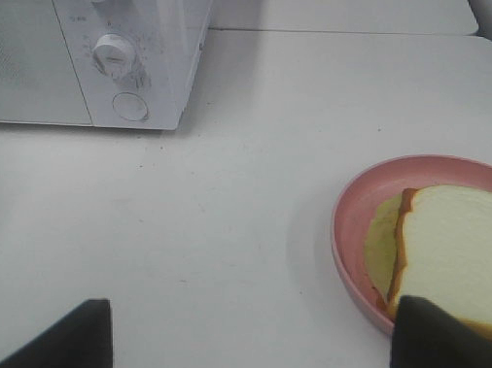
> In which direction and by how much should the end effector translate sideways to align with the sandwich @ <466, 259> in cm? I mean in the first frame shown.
16.6cm right
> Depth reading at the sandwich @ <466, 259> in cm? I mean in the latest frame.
36.9cm
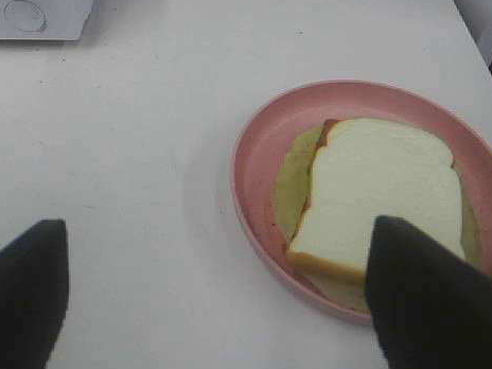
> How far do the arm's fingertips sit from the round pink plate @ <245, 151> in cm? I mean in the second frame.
30.1cm
